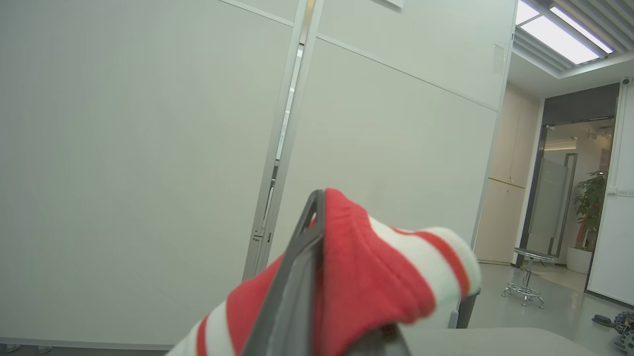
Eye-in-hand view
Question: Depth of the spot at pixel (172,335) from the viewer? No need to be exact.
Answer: About 809 mm

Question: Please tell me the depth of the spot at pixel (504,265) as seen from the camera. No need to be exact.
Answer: About 3338 mm

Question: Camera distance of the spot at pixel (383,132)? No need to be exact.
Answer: About 1002 mm

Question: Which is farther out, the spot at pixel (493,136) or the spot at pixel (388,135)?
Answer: The spot at pixel (493,136)

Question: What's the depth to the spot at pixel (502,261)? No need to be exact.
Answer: About 3325 mm

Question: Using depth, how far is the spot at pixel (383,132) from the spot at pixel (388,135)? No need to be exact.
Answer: About 26 mm

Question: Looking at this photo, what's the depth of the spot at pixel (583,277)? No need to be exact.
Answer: About 3108 mm

